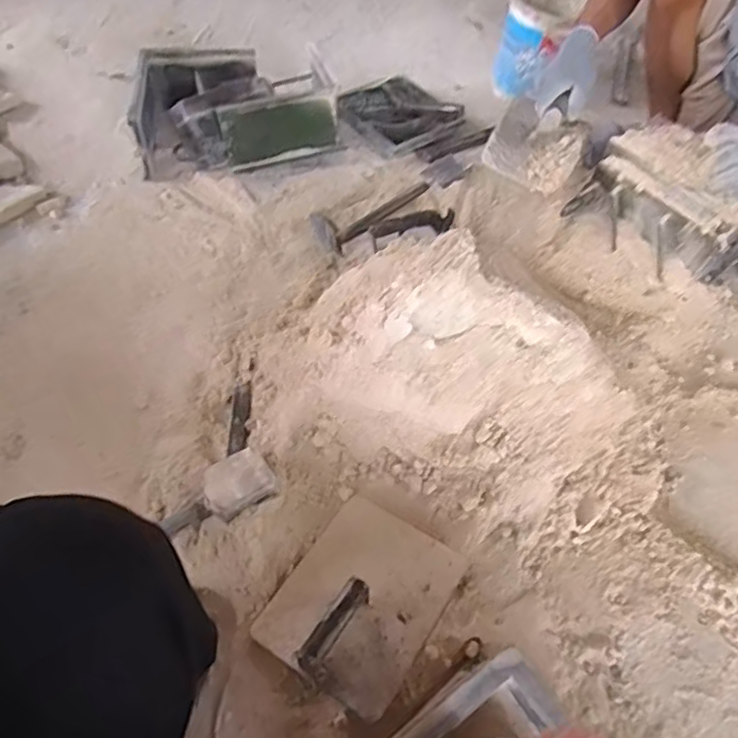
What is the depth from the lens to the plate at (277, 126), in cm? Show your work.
Opposite edges: (222, 138), (337, 117)
Physical span across the line of sight ≈ 20.5 cm
Span in the image = sqrt((337 - 222)^2 + (138 - 117)^2) = 117 px
Focal length ≈ 630 px
Distance = focal length * physical span / span in the image = 630 * 20.5 / 117 = 110.4 cm
